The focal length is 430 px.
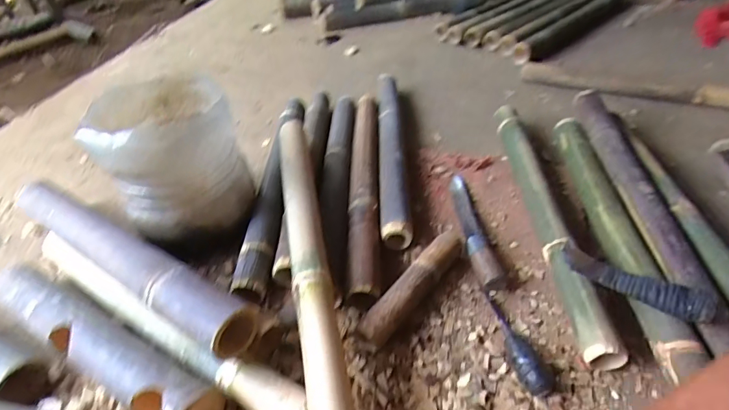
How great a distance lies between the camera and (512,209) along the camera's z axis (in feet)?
2.675

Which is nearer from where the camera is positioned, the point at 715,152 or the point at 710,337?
the point at 710,337

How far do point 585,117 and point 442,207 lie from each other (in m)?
0.339

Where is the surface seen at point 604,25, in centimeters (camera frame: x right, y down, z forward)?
(68.1, -50.8, 122.3)

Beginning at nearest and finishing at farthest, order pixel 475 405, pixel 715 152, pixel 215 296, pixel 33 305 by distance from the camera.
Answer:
pixel 475 405 < pixel 215 296 < pixel 33 305 < pixel 715 152

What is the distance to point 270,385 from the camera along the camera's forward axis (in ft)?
1.821

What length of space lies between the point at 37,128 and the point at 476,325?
4.061 feet

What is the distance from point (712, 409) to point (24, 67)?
8.747ft

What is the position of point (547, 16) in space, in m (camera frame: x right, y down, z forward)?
(0.502, -0.516, 1.182)

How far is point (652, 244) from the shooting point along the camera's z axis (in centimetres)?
66.6

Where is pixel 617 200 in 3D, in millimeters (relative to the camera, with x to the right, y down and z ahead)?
(431, -8, 734)

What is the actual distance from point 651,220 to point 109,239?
2.842 feet

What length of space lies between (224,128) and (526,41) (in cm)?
82.4

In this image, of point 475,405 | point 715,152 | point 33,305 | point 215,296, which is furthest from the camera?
point 715,152

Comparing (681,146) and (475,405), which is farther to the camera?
(681,146)

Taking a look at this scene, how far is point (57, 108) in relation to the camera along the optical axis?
120.7cm

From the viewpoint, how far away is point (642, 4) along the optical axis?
1.224 metres

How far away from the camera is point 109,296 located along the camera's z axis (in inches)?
27.40

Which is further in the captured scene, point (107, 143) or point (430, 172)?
point (430, 172)

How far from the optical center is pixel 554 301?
0.671 m

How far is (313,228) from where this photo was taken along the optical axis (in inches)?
28.27

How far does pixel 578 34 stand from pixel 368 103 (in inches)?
24.91

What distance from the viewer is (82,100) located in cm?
121.0
